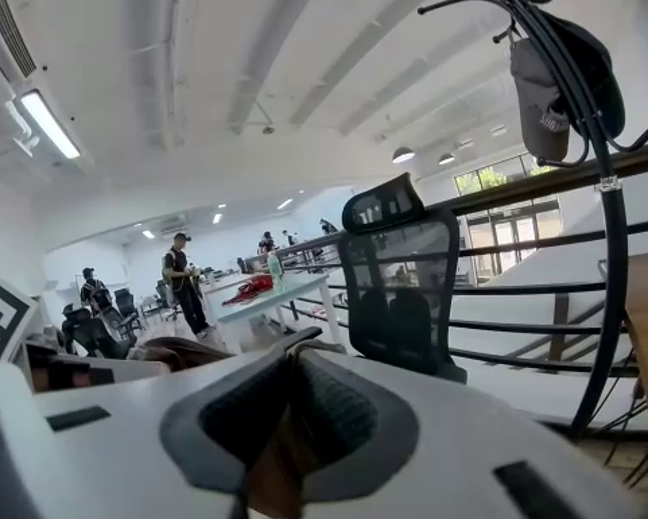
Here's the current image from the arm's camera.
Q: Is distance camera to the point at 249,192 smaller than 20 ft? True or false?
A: True
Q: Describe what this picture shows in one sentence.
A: A wide-angle view of a bright white open-plan office with desks, black mesh chairs, a metal railing, a coat stand with caps, and a few people in the background.
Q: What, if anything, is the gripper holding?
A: Nothing that can be seen
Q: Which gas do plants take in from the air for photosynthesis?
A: Carbon dioxide
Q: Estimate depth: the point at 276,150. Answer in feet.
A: 12.9
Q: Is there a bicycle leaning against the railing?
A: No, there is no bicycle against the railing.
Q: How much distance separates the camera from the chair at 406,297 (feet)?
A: 2.3
